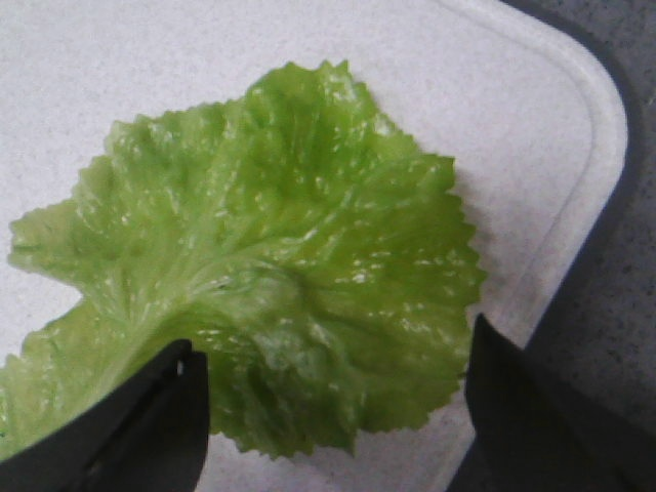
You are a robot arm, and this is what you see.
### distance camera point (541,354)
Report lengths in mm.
It's about 152 millimeters away.

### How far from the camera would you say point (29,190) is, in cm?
Around 16.5 centimeters.

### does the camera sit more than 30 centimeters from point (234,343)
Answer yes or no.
no

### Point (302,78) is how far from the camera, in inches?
Point (302,78) sits about 6.1 inches away.

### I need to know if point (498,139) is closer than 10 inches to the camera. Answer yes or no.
yes

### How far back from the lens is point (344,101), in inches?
It's roughly 6.0 inches from the lens.

